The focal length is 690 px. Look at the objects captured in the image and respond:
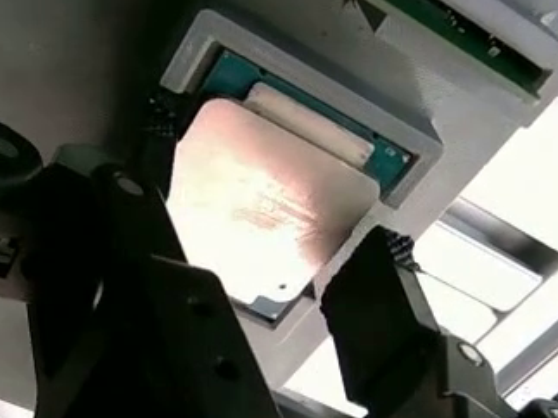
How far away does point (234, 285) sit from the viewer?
158 millimetres

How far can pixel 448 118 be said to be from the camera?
154 millimetres

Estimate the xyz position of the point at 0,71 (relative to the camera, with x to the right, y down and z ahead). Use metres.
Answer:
(-0.059, -0.029, 0.142)

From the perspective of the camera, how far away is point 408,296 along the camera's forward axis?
13.2 centimetres

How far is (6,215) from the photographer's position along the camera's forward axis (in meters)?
0.100

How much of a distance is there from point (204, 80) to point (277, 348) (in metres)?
0.071

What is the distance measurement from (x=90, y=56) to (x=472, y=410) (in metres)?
0.100

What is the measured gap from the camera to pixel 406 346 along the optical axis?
0.416 ft

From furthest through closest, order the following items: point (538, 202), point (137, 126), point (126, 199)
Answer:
1. point (538, 202)
2. point (137, 126)
3. point (126, 199)

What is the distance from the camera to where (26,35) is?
0.139 meters

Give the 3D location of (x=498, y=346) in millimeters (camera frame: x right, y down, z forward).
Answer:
(64, 40, 204)

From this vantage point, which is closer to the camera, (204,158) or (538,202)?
(204,158)

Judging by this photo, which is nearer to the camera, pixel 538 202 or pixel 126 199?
pixel 126 199

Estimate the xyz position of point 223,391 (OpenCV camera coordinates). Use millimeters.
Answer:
(-6, 20, 75)

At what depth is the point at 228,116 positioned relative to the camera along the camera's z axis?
0.135m

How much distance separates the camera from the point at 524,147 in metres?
0.168

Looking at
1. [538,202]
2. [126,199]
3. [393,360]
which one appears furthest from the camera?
[538,202]

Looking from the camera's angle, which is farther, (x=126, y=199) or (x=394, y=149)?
(x=394, y=149)

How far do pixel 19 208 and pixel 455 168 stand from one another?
0.326 ft

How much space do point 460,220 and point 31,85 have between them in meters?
0.110

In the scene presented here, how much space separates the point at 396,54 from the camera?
0.474 feet

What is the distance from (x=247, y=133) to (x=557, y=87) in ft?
0.187
